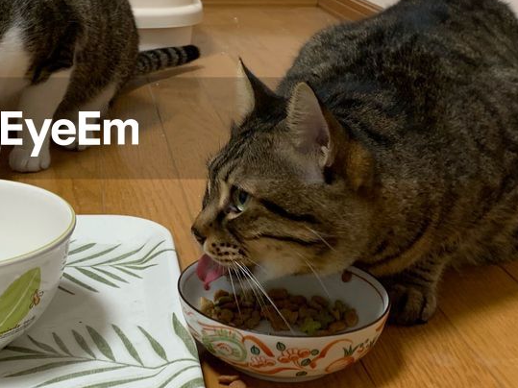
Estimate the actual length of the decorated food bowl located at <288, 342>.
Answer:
114 millimeters.
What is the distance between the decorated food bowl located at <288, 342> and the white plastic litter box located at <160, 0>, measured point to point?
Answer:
954 millimeters.
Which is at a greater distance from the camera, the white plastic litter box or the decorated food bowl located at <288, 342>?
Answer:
The white plastic litter box.
